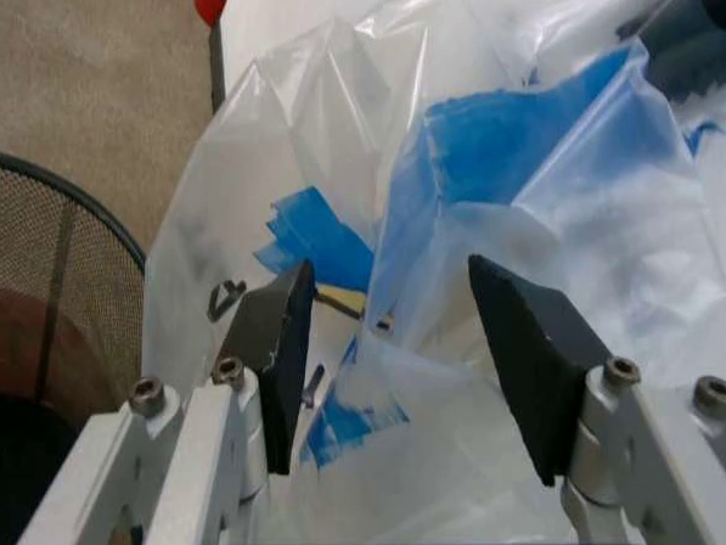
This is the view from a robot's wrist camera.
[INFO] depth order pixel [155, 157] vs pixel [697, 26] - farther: pixel [155, 157]
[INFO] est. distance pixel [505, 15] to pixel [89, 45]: 0.76 metres
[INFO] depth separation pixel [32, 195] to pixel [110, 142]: 0.36 metres
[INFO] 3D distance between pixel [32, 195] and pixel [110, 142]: 0.41 metres
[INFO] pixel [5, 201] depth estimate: 0.29 metres
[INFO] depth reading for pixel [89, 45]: 0.70 metres
